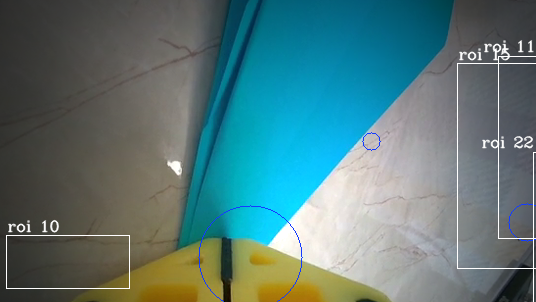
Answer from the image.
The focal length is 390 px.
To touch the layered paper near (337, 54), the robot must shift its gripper 3.0 centimeters right, 4.2 centimeters up and 3.1 centimeters forward.
